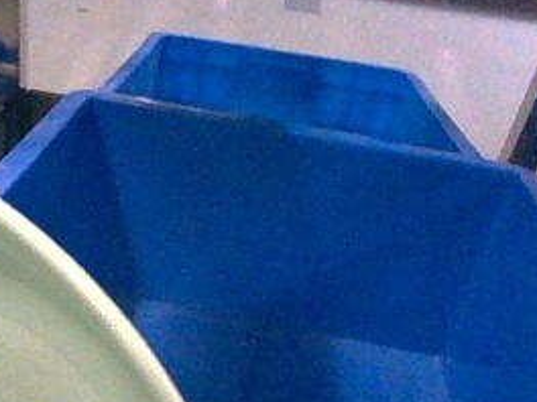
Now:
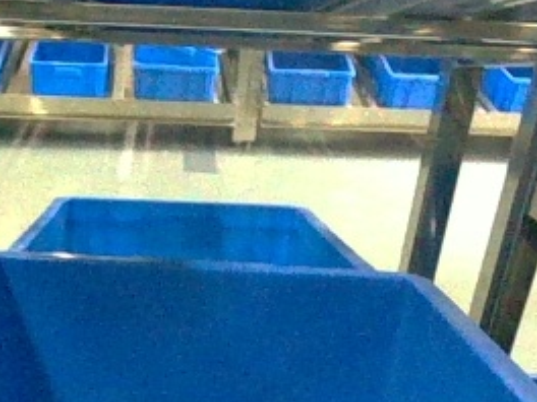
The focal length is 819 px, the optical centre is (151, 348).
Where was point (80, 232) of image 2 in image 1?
[172, 73]
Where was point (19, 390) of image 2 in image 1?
[96, 236]
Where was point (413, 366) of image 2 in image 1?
[503, 265]
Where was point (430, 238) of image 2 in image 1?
out of view
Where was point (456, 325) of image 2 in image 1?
out of view
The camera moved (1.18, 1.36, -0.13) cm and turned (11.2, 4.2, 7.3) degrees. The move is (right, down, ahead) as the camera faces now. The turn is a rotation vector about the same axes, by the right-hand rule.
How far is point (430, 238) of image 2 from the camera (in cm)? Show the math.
Match in image 1: out of view, so can't triangulate
Depth by eye ≈ 101.6 cm
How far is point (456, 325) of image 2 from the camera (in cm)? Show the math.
Match in image 1: out of view, so can't triangulate
Depth by eye ≈ 53.3 cm
